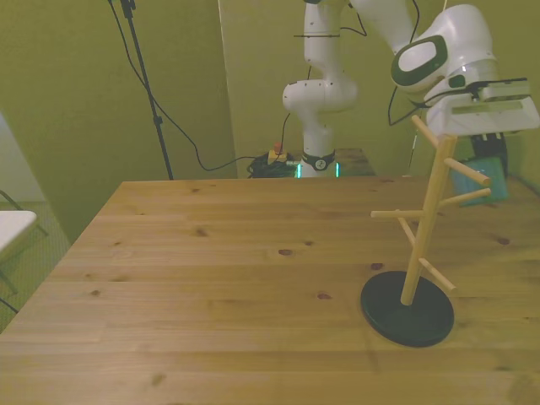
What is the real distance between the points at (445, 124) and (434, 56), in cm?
14.3
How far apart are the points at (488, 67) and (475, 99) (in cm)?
5.5
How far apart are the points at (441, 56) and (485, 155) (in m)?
0.202
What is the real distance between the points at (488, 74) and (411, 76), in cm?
12.9
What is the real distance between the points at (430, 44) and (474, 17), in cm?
8.2
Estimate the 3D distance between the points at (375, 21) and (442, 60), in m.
0.229
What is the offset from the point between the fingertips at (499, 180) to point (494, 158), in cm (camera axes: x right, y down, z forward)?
-1.2, -4.0, -0.4
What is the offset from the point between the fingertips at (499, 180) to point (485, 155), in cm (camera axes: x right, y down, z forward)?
-2.1, -4.6, 0.6
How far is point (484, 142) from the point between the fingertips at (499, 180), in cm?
7.4
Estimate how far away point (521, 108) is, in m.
0.600
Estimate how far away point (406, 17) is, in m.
0.761
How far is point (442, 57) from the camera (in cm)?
61.7
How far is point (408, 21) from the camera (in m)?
0.766
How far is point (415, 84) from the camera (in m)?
0.664
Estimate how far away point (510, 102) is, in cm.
60.3
